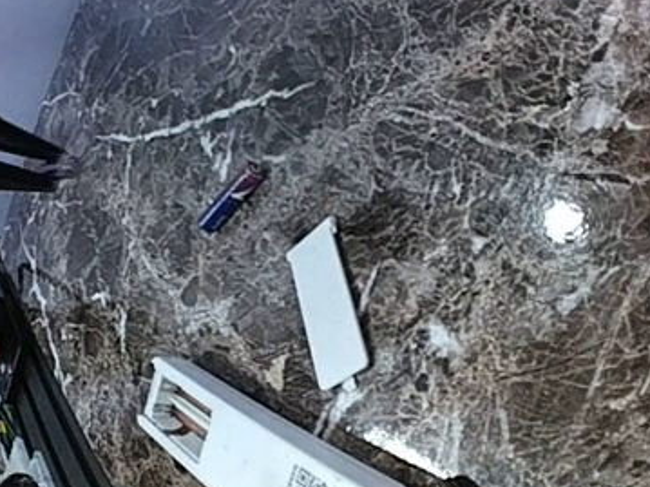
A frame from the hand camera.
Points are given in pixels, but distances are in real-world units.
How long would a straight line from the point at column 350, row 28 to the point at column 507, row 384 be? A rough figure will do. I get 0.16 metres.
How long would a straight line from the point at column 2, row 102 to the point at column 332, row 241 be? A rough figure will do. I get 0.62 metres.
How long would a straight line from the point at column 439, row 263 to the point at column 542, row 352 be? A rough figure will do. I get 0.05 metres.
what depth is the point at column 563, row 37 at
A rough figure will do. 0.17 metres.
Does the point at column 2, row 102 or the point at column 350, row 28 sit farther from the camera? It would be the point at column 2, row 102.
